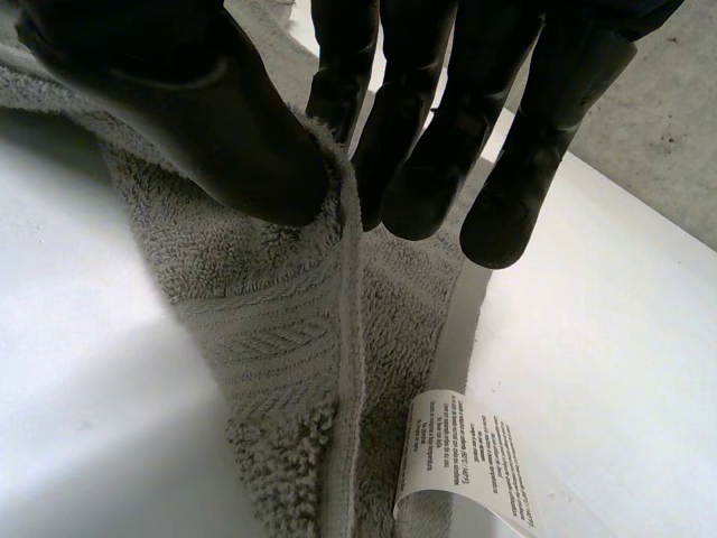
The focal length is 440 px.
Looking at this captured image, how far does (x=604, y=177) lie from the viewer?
588 millimetres

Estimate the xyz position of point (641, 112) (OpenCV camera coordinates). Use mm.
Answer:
(371, -198, 565)

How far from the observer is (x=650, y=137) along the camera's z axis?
565 millimetres

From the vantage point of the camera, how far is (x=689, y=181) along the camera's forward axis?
0.550 metres

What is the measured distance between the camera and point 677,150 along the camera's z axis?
55.1cm

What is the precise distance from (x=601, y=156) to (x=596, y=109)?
0.209ft

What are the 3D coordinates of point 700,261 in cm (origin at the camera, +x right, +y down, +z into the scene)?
(40.3, -0.4, 50.9)

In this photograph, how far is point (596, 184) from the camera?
0.571 meters

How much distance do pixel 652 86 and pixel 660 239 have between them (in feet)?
0.645

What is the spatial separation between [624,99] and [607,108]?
2.1 centimetres

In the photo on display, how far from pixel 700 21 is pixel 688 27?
1.1 cm

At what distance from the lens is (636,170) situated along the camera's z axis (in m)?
0.583

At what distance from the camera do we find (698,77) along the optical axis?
1.712ft

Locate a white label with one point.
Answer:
[465, 458]

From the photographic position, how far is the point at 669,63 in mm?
535
